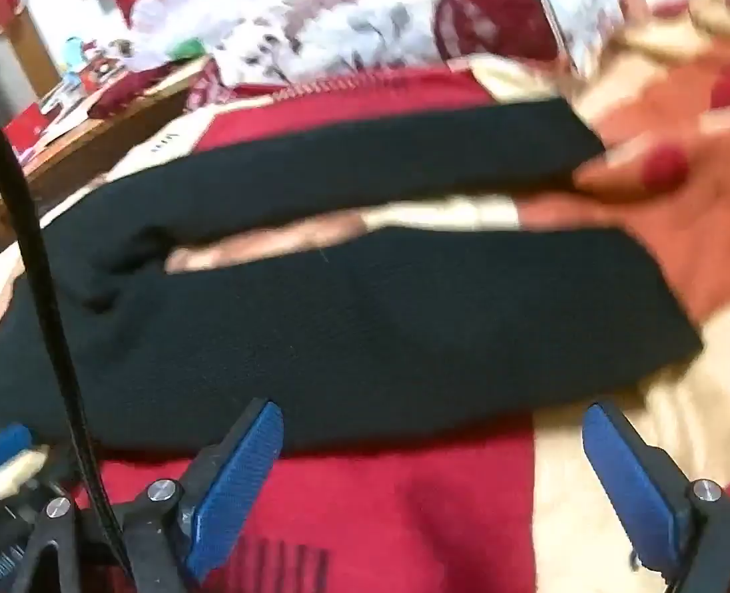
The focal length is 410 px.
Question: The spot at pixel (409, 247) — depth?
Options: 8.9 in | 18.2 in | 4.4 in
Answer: 8.9 in

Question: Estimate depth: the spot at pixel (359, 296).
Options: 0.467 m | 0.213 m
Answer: 0.213 m

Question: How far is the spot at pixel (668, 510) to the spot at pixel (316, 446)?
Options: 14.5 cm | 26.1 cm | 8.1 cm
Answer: 14.5 cm

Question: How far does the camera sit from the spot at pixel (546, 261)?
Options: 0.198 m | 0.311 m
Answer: 0.198 m

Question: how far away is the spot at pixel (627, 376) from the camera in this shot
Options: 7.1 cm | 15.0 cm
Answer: 15.0 cm

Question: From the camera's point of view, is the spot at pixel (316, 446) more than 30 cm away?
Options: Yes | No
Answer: No

